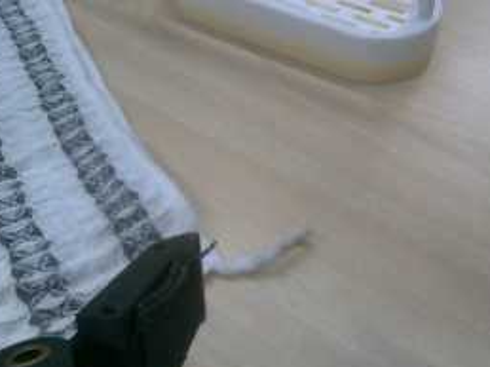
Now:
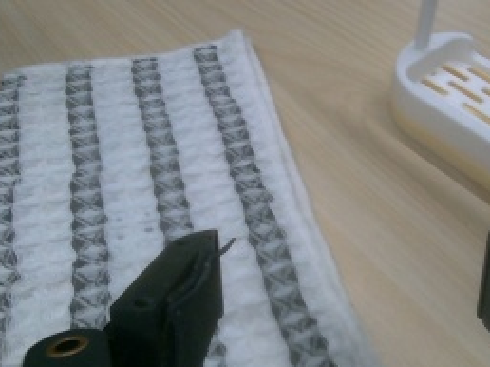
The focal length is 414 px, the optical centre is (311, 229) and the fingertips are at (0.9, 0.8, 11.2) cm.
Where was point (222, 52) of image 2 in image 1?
out of view
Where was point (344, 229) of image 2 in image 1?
[131, 88]
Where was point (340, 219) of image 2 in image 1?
[128, 83]
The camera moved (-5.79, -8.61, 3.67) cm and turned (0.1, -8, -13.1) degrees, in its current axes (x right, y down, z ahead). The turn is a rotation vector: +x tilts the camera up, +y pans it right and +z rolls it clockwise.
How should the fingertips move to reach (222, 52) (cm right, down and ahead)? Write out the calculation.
In image 1: out of view, so can't triangulate
Depth ~ 25.1 cm
Right of the camera ~ -5.4 cm
Down from the camera ~ -10.9 cm
From the fingertips = (right, down, depth) - fingertips = (-5.4, -10.9, 25.1) - (0.9, 0.8, 11.2) = (-6.3, -11.7, 13.9) cm
Would the fingertips close on that exact spot? no
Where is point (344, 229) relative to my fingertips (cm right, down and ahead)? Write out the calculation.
In image 1: (131, 88)
Lens distortion: small
With the camera's turn undone = (131, 88) rotated by (-0.1, 8, 13.1) degrees = (230, 66)
Shift in y = 66 - 229 = -163 px
Pixels from centre = 66 - 229 = -163 px
Depth = (focal length * move down - pixels from centre * move ahead) / shift = (414 * (-8.61) - (-163) * 3.67) / (-163) = (-3564.54 - (-598.21)) / (-163) = -2966.33 / (-163) = 18.2 cm
Right of the camera = (x - centre x) * depth / focal length = (344 - 311) * 18.2 / 414 = 1.5 cm
Down from the camera = (y - centre y) * depth / focal length = (229 - 229) * 18.2 / 414 = 0.0 cm
From the fingertips = (right, down, depth) - fingertips = (1.5, 0.0, 18.2) - (0.9, 0.8, 11.2) = (0.6, -0.8, 7.0) cm
Would the fingertips close on that exact spot? no
